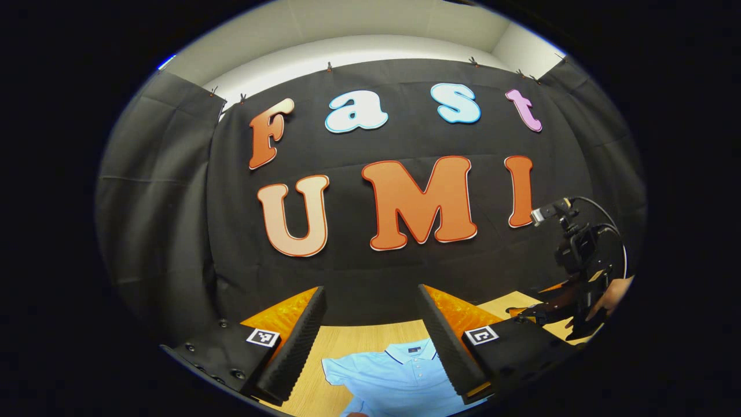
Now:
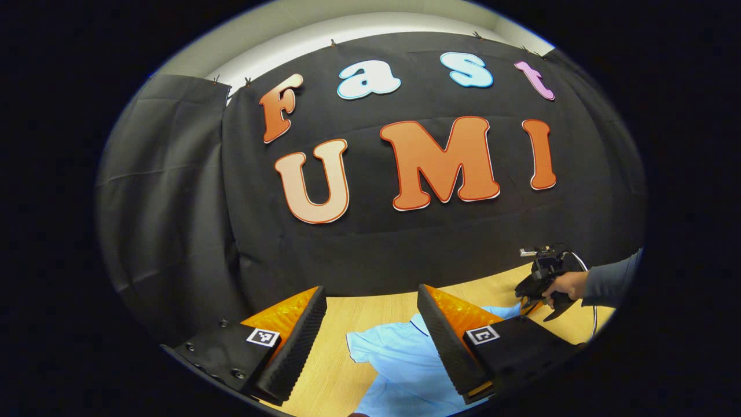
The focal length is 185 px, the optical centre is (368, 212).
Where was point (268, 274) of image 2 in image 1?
[244, 299]
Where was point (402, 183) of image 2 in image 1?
[379, 224]
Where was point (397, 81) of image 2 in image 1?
[384, 116]
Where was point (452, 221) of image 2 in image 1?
[428, 260]
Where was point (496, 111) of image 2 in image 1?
[479, 149]
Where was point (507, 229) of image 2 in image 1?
[483, 266]
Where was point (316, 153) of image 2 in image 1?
[298, 187]
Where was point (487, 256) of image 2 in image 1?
[462, 292]
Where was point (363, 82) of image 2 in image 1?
[352, 115]
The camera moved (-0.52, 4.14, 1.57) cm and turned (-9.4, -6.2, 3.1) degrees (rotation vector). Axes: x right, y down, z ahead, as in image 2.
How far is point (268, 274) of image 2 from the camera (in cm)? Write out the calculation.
Same point in image 1: (244, 299)
Lens distortion: too large to triangulate
Depth by eye ≈ 71.9 cm
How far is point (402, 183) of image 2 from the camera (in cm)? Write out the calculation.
Same point in image 1: (379, 224)
Lens distortion: small
Without the rotation = (379, 224) rotated by (9.4, 6.2, -3.1) degrees = (399, 192)
Disparity in y = 192 − 183 = 9 px, too small to triangulate
Depth by eye ≈ 55.7 cm
